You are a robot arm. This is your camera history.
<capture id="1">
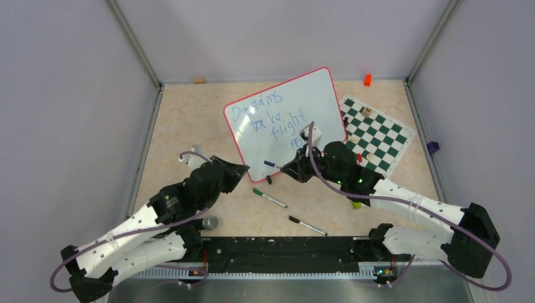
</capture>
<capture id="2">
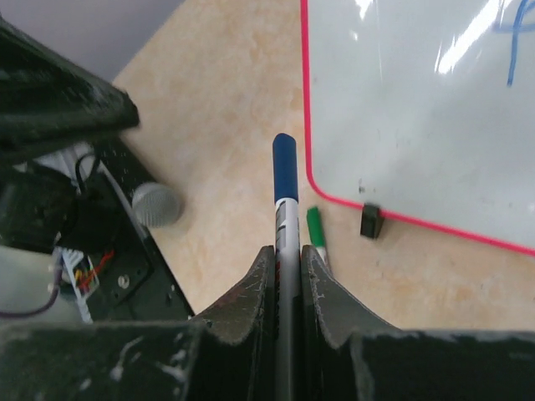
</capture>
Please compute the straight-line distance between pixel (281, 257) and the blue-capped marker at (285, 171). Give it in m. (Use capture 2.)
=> About 0.064 m apart.
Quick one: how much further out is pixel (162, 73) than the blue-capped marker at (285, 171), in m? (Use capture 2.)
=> Around 0.383 m, I think.
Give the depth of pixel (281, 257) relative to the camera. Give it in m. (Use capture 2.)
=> 0.120 m.
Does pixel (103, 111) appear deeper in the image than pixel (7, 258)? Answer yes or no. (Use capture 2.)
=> No.
